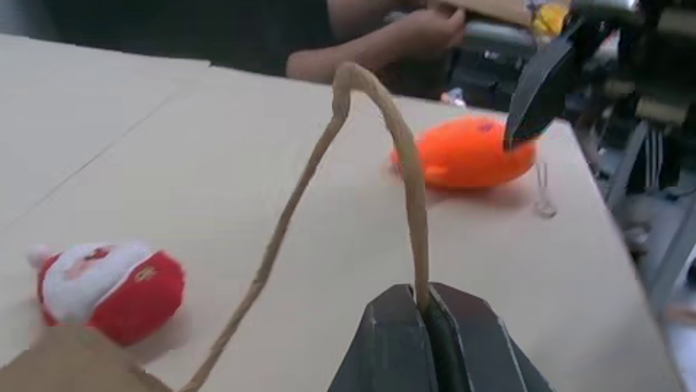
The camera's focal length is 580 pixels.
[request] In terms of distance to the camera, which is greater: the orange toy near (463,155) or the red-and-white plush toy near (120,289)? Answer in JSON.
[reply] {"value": "orange toy"}
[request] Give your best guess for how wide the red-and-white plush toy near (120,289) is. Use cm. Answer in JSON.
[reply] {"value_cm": 7.1}
